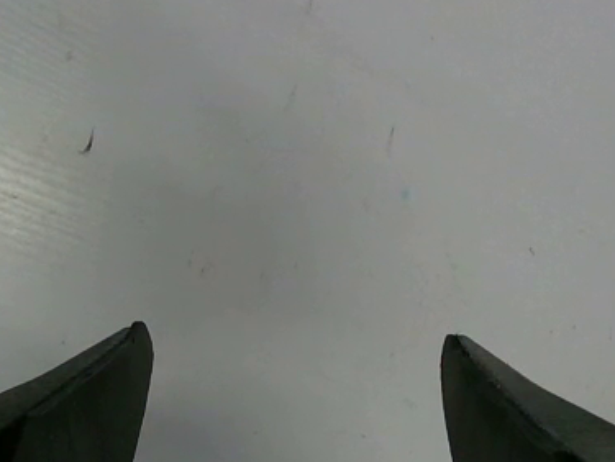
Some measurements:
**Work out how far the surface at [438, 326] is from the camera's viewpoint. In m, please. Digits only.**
0.378

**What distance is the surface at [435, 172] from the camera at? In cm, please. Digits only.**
38.4

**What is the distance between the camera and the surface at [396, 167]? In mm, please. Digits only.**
371

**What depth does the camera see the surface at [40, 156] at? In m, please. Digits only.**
0.288

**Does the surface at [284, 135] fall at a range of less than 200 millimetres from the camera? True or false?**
False.

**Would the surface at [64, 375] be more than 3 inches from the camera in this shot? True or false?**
True.

